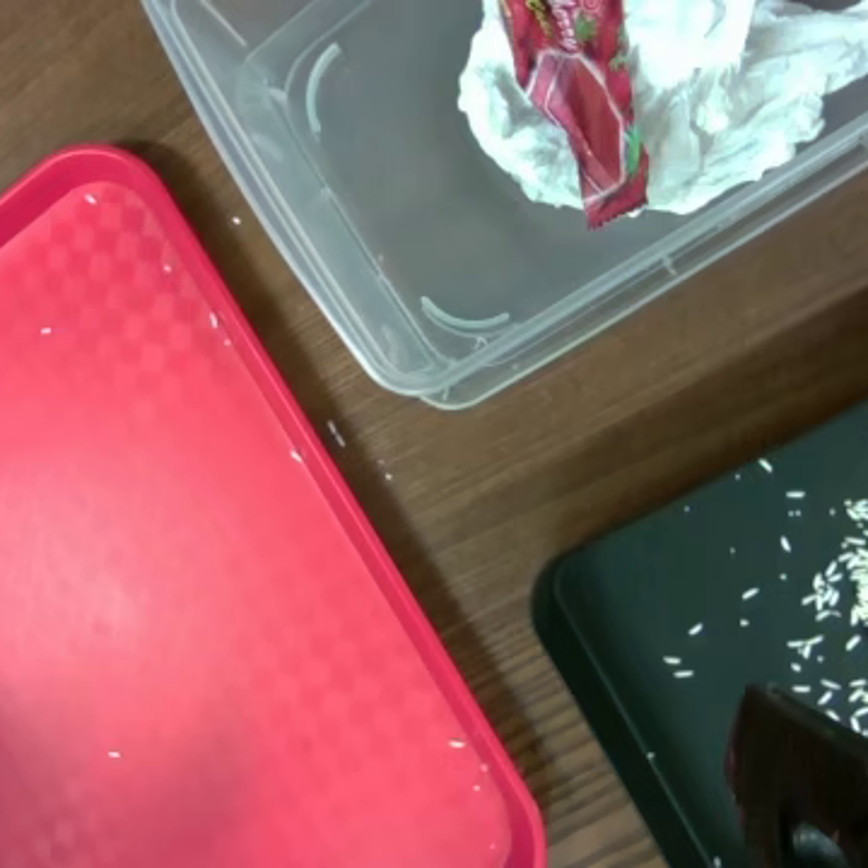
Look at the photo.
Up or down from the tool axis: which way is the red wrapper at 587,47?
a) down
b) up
b)
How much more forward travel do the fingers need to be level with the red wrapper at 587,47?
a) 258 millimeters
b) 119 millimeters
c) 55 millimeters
a)
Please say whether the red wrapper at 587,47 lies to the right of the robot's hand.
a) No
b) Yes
b)
